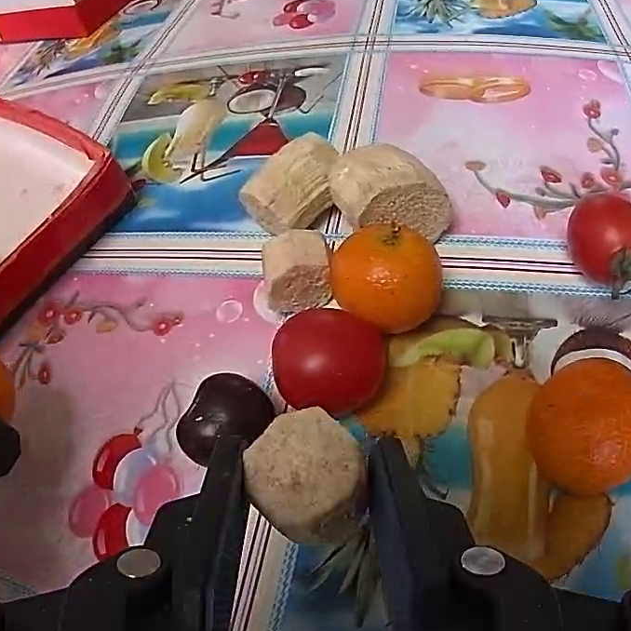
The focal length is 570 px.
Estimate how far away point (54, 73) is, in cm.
35.7
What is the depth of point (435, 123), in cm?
24.2
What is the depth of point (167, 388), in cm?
18.9
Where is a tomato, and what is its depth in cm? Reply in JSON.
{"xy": [328, 361], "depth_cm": 15.5}
